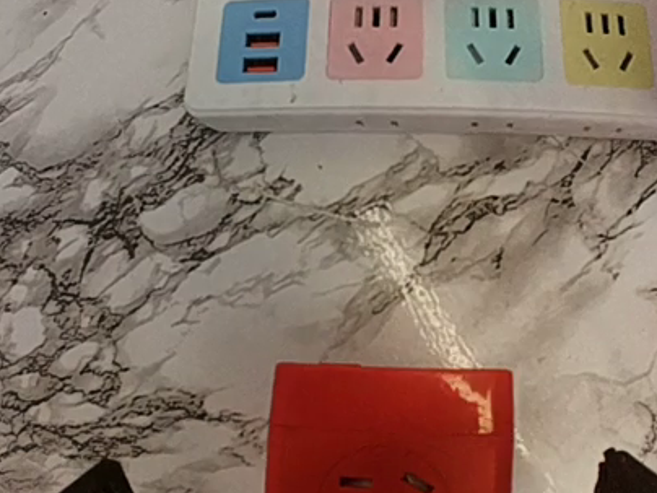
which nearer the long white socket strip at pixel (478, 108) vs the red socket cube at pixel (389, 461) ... the red socket cube
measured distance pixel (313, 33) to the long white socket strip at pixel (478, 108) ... 65 millimeters
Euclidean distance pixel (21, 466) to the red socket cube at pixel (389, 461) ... 170 millimeters
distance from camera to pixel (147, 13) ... 259 millimeters
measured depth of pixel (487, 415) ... 119 millimeters
